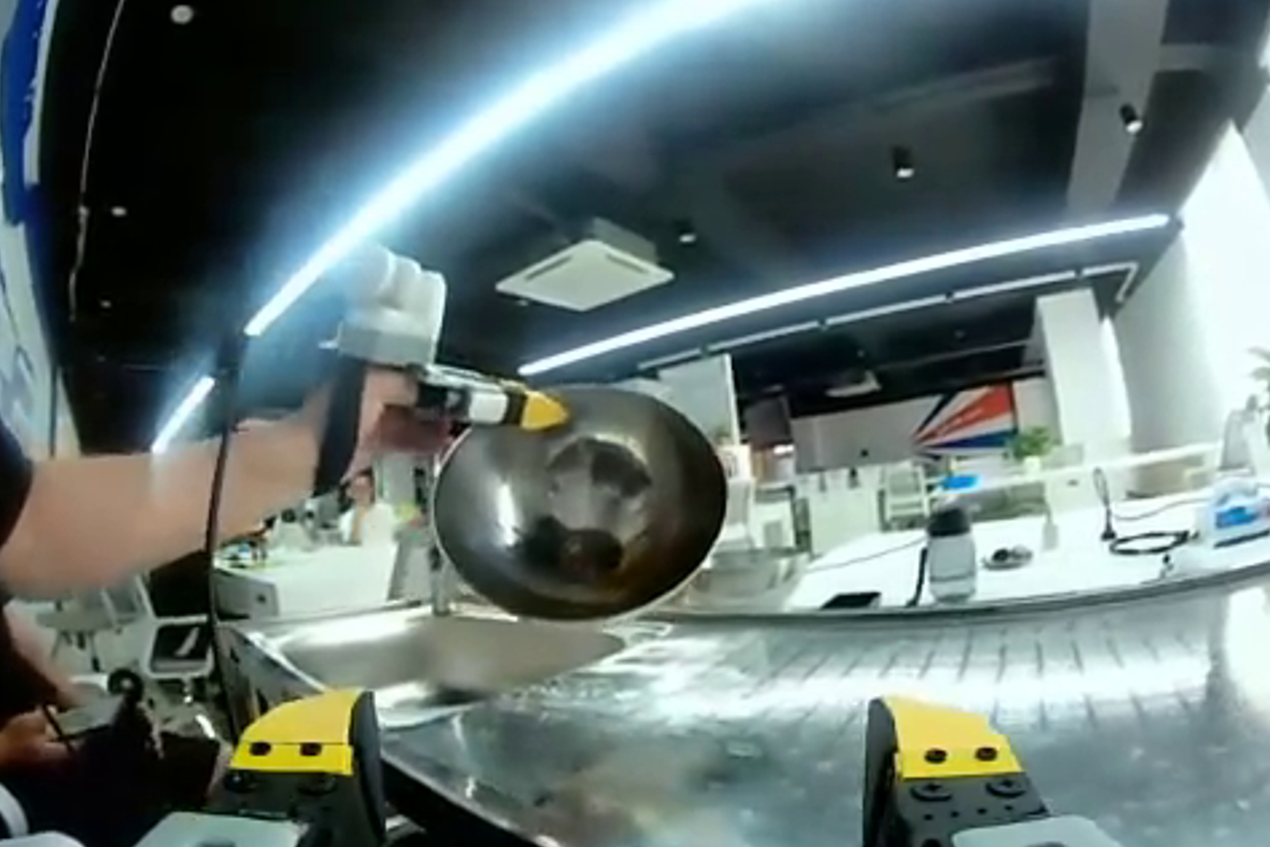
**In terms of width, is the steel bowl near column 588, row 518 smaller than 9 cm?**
no

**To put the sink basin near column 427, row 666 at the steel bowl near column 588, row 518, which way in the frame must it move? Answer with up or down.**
up

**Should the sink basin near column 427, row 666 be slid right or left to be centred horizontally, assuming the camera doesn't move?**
right

